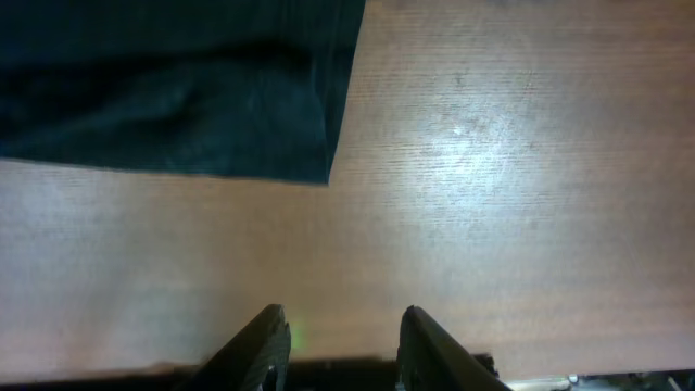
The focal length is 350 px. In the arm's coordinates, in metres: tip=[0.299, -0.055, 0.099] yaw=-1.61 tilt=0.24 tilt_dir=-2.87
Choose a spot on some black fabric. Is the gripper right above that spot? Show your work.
Black fabric: pixel (169, 86)
Spot straight below the gripper: (329, 133)
Gap right in the picture: about -0.069 m
Gap up in the picture: about 0.029 m
Picture right, in the arm's axes = (cos(yaw), sin(yaw)) = (cos(-1.61), sin(-1.61)) = (-0.039, -0.999)
Picture up, in the arm's axes = (-sin(yaw), cos(yaw)) = (0.999, -0.039)
Move = gap right * picture right + gap up * picture up = -0.069 * (-0.039, -0.999) + 0.029 * (0.999, -0.039) = (0.032, 0.068) m
Goal = tip + move = (0.299, -0.055) + (0.032, 0.068) = (0.331, 0.013) m
Length of the move = sqrt(0.032^2 + 0.068^2) = 0.075 m
Lined up (within 0.02 m)? 0.075 >= 0.02, so no
